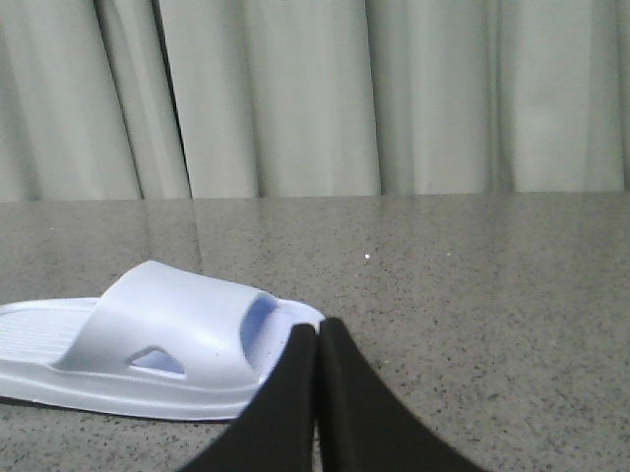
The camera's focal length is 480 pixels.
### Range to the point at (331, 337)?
Somewhere near 10.2 centimeters.

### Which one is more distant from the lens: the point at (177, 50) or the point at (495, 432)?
It's the point at (177, 50).

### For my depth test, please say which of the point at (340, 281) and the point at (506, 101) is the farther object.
The point at (506, 101) lies farther out.

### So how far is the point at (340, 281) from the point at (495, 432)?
Approximately 18.5 centimeters.

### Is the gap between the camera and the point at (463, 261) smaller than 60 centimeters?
yes

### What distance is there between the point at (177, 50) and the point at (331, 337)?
That's roughly 58.9 centimeters.

